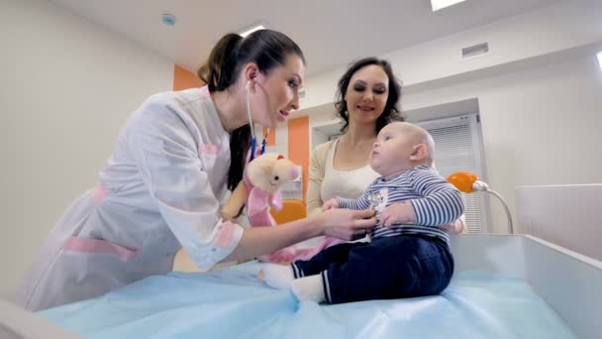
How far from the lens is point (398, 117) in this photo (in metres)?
1.43

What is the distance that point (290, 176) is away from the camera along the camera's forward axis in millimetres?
806

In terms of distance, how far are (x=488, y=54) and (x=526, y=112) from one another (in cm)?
58

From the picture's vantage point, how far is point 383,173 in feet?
2.88

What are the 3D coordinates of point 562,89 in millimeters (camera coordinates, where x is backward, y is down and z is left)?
(-2074, -631, -2073)

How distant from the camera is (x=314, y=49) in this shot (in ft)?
8.67

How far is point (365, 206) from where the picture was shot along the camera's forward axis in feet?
3.01

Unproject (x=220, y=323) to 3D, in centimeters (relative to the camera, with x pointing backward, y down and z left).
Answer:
(-47, 28, 15)

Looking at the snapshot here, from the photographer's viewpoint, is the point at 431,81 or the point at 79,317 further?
the point at 431,81

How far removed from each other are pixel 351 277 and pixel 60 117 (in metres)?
2.50

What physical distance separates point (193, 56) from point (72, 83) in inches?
43.2

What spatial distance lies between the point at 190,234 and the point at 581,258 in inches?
31.3

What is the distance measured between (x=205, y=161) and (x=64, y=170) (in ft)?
6.47

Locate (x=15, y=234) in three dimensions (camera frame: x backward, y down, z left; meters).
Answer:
(-1.77, 0.44, 1.93)

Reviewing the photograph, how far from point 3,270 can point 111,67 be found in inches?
67.3

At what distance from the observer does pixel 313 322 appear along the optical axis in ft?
1.53

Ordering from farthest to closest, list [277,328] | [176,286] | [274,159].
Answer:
[274,159], [176,286], [277,328]

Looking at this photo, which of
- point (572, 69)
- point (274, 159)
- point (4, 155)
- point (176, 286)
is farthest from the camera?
point (572, 69)

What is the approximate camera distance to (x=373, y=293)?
0.61m

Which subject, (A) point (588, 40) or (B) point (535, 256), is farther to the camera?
(A) point (588, 40)

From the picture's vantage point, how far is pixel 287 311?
555 mm

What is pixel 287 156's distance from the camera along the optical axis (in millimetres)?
3486

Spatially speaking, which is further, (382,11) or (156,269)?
(382,11)
